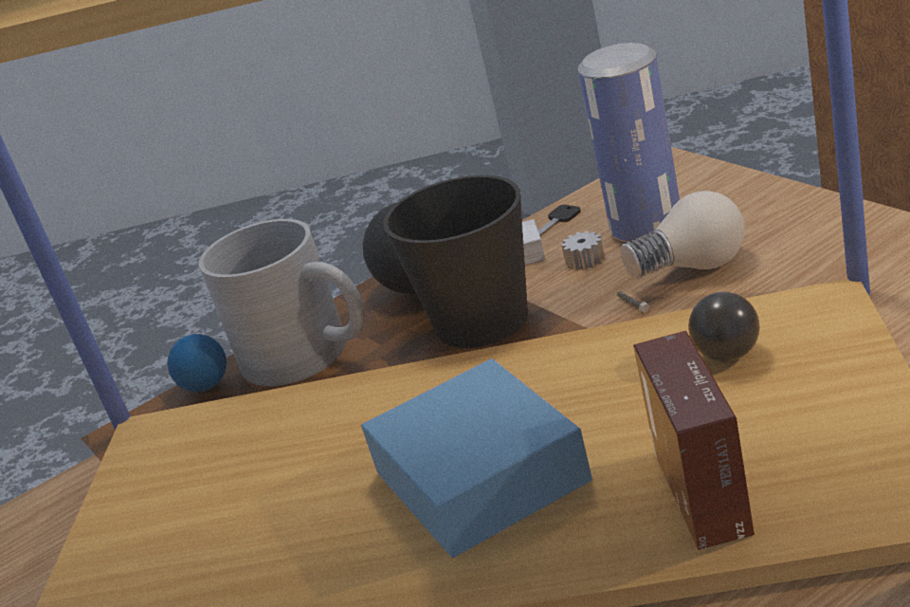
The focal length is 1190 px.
What's the as-the-crow-flies distance from the box located at column 477, row 455 to the cup located at column 468, row 266?
Straight line: 171 mm.

What distance separates the bolt located at column 635, row 303 from the camera?
It's 776 mm away.

Could you check if the surface at column 897, row 346 is closer to the camera than 1000 mm?
Yes.

how far away is the cup located at column 468, row 266 from the camera in this shot
742 mm.

As seen in the photo, which lies farther from the camera: the box located at column 477, row 455 or the bulb located at column 688, row 236?
The bulb is deeper.

